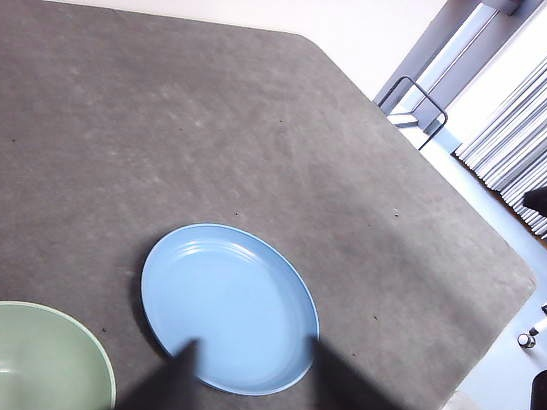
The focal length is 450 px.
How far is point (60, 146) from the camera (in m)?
0.51
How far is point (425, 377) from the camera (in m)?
0.56
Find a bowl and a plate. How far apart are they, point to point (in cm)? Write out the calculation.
Bowl: pixel (13, 384), depth: about 34.5 cm
Plate: pixel (228, 304), depth: about 47.8 cm
Offset in the image plane: about 16.0 cm
Depth offset = 47.8 - 34.5 = 13.3 cm
Straight-line distance = sqrt(offset in the image plane^2 + depth offset^2) = sqrt(16.0^2 + 13.3^2) = 20.8 cm
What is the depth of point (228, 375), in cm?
42.1
